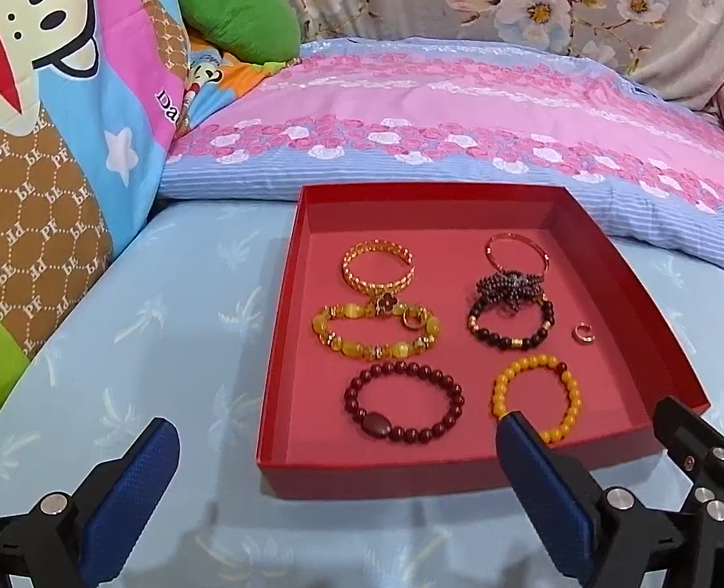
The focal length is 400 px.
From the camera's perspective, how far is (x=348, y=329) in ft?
0.889

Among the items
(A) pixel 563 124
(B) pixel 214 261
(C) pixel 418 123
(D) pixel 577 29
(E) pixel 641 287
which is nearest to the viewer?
(E) pixel 641 287

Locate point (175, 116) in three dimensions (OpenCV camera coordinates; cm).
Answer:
(-23.1, -22.6, 43.0)

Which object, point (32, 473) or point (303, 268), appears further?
point (303, 268)

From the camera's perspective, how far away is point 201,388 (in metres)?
0.236

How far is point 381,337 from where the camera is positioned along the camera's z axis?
26.5 cm

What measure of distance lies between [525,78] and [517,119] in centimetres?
33.6

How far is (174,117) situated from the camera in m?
0.428

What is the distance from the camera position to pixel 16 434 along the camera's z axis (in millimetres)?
188

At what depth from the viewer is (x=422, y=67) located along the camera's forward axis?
71.9cm

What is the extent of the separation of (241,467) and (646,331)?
0.268 metres

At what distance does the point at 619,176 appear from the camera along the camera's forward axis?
39.4 cm

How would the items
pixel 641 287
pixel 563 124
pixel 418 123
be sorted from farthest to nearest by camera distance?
pixel 563 124 → pixel 418 123 → pixel 641 287

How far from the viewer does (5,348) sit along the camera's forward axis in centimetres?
20.9

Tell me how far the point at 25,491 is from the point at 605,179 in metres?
0.577

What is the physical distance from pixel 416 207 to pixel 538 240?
0.120 meters

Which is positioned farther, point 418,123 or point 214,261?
point 418,123

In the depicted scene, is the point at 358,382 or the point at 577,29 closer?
the point at 358,382

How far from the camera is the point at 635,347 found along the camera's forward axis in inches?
9.06

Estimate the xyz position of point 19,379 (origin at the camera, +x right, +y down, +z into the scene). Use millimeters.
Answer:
(-264, 66, 220)

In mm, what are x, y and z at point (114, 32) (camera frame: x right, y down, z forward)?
(-277, -306, 322)

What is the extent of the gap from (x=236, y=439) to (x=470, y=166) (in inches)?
12.92

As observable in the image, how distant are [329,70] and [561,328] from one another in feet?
2.212
